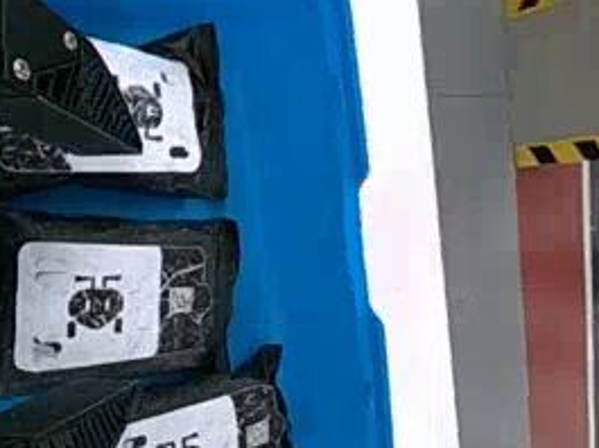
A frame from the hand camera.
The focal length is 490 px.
The distance from the camera to the white label located at (89, 286) is 21.7 cm.
To fit around the white label located at (89, 286), the fingers should spread 6.3 cm.
